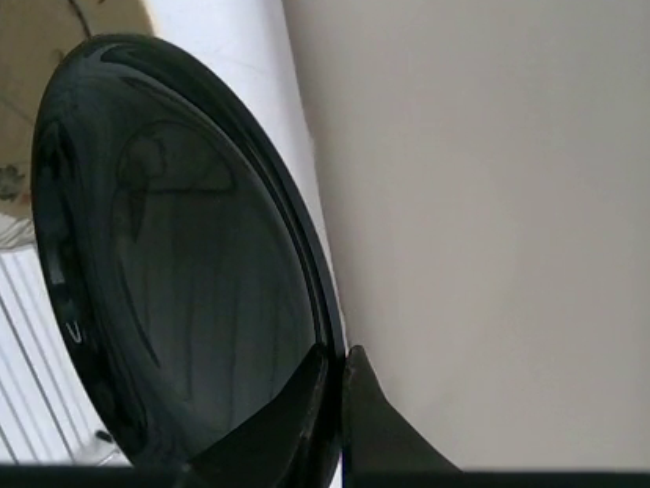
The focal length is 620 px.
camera range to the surface at (104, 80)	17cm
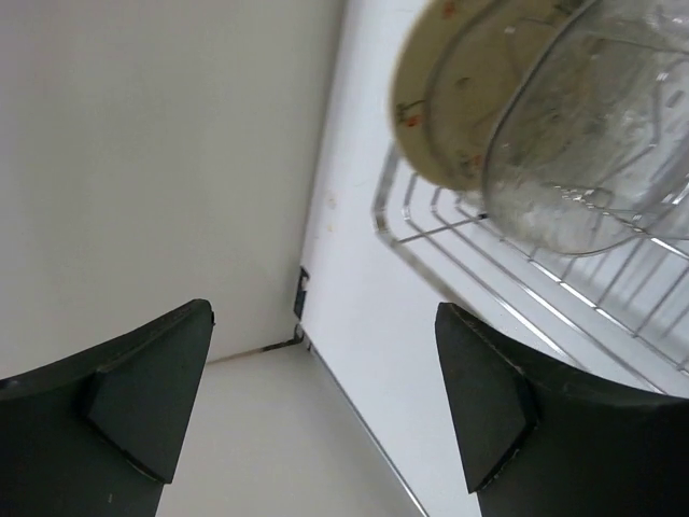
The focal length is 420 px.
camera range to the surface at (665, 316)	28cm
